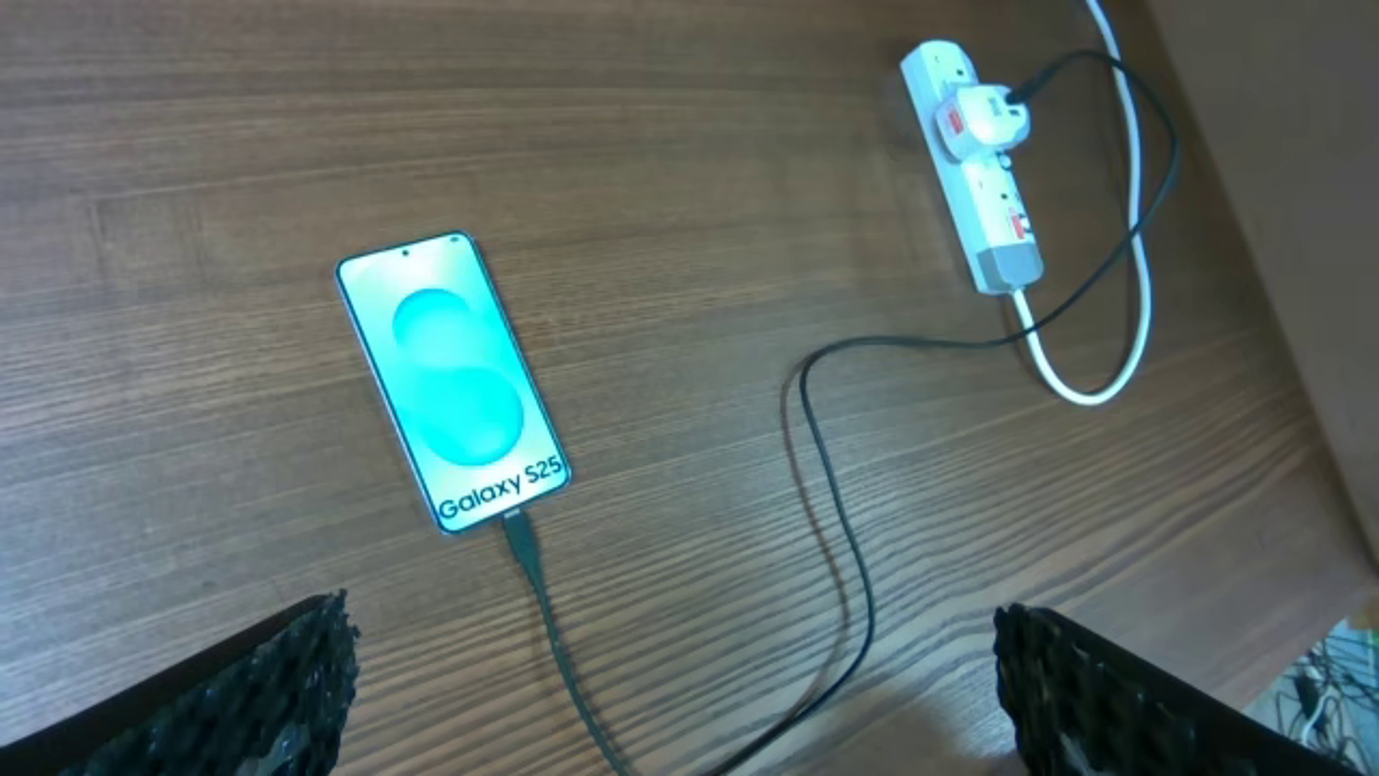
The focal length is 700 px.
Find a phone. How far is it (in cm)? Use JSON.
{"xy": [470, 421], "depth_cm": 34.6}
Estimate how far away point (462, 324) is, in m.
0.355
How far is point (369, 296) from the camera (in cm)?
34.0
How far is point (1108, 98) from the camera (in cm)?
68.1
